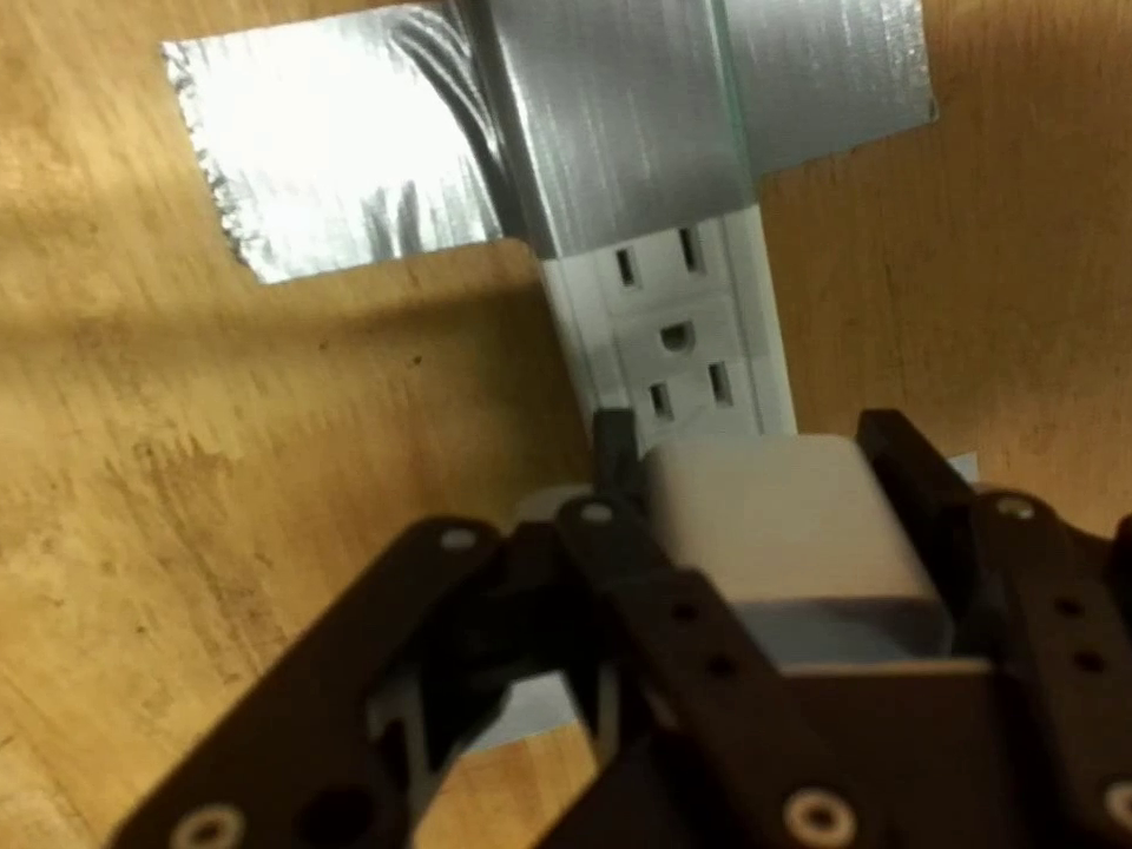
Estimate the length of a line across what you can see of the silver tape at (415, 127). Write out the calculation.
True size ~ 15.6 cm
Edges: (198, 156), (929, 89)
Apparent size = sqrt((929 - 198)**2 + (156 - 89)**2) = 734 px
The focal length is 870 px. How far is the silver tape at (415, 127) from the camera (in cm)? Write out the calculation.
Depth = focal length * true size / apparent size = 870 * 15.6 / 734 = 18.5 cm
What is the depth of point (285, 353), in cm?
19.3
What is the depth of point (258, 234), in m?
0.182
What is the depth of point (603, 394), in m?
0.179
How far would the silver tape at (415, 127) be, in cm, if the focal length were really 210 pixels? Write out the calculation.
Depth = focal length * true size / apparent size = 210 * 15.6 / 734 = 4.5 cm
